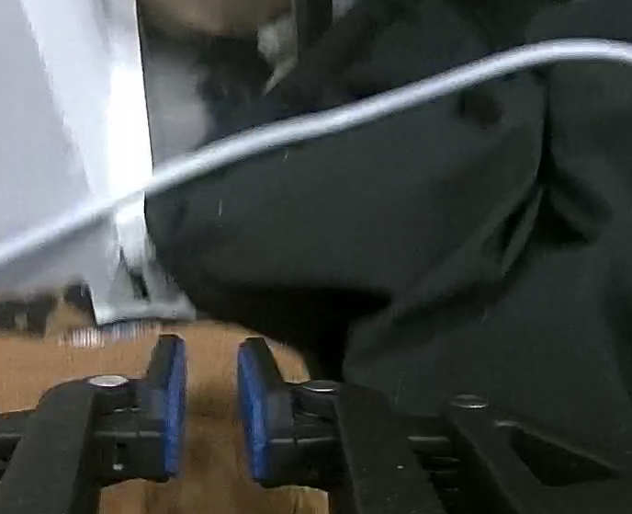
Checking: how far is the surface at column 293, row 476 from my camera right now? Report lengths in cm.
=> 9.2 cm
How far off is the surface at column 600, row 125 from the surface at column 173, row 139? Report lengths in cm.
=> 26.2 cm
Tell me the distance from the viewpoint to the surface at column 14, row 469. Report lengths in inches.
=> 2.7 in
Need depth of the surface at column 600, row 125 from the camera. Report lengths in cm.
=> 24.5 cm
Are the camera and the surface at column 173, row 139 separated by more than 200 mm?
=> yes
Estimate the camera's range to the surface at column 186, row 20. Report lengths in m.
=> 0.436 m
